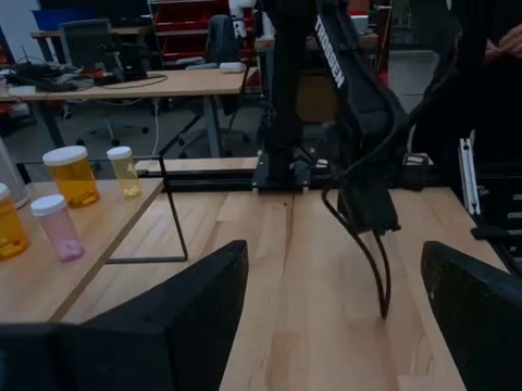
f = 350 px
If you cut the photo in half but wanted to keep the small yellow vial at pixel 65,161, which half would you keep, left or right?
Left
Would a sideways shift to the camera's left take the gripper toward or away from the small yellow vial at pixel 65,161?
Toward
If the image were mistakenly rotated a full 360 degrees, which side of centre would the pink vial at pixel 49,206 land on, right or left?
Left
